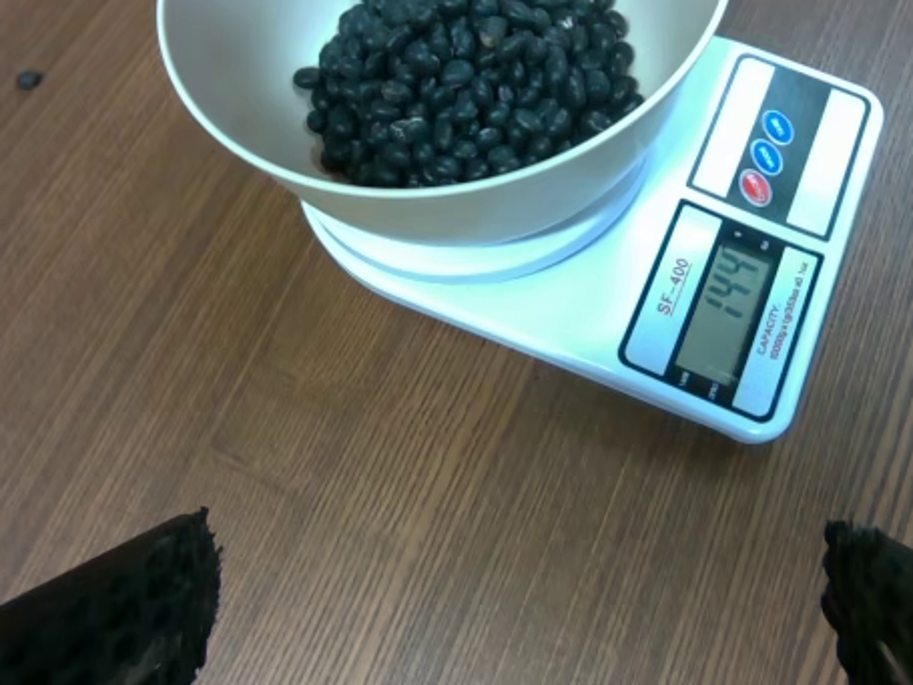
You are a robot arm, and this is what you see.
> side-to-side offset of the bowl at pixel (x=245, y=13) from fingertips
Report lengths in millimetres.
I'd say 98 mm to the left.
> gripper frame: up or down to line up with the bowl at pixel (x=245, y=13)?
For pointing at the bowl at pixel (x=245, y=13), the required vertical shift in the end effector's frame is up.
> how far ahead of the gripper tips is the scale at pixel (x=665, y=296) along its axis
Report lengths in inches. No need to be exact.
Estimated 6 in.
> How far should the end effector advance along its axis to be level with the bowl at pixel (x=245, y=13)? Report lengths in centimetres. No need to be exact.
About 17 cm along the axis.
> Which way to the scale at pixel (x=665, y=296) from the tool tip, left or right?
I'd say right.
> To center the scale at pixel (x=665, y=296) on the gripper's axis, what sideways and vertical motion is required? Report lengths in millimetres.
Shift 46 mm to the right and 20 mm down.
